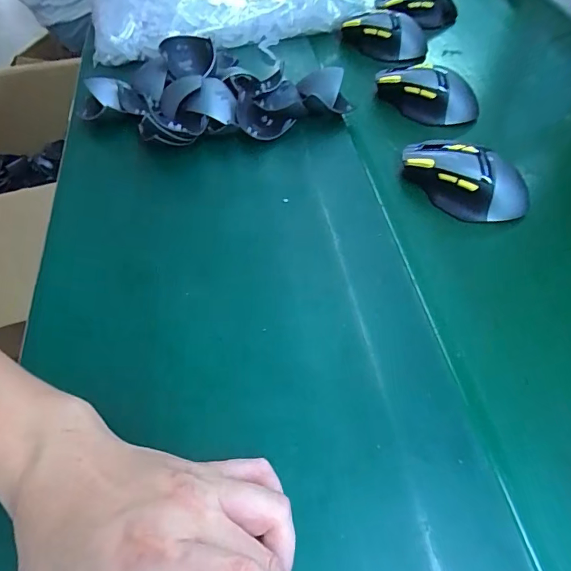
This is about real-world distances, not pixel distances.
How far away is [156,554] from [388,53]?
0.58 metres

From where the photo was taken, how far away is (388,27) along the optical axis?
53.4 cm

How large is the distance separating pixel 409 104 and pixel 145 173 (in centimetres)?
29.7

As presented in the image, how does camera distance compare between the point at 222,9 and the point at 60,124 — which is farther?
the point at 60,124

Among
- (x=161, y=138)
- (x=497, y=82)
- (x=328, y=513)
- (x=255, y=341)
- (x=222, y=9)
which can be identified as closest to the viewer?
(x=328, y=513)

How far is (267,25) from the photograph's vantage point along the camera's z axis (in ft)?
1.74

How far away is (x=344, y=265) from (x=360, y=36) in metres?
0.37

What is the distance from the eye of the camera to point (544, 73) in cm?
66.4

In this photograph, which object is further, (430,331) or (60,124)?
(60,124)

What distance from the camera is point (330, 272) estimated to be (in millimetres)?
337

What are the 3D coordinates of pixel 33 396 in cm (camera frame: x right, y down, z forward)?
(-14.4, 6.3, 23.7)

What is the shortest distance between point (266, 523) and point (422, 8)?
26.36 inches

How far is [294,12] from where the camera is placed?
0.54 m

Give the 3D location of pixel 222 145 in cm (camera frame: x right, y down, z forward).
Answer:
(-6.4, -14.1, 42.0)

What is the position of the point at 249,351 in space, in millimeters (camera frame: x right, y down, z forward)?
(-26, 48, 302)

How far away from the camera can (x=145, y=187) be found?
0.41 metres

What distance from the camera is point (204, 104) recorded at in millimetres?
429

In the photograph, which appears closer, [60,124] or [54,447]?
[54,447]

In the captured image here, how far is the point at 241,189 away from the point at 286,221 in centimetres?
5.8

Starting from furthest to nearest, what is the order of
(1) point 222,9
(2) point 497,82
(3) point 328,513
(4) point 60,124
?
(4) point 60,124
(2) point 497,82
(1) point 222,9
(3) point 328,513

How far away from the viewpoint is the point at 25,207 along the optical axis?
1.895 ft

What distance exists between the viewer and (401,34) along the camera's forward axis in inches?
20.91

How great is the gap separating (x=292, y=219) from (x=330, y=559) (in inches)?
10.04
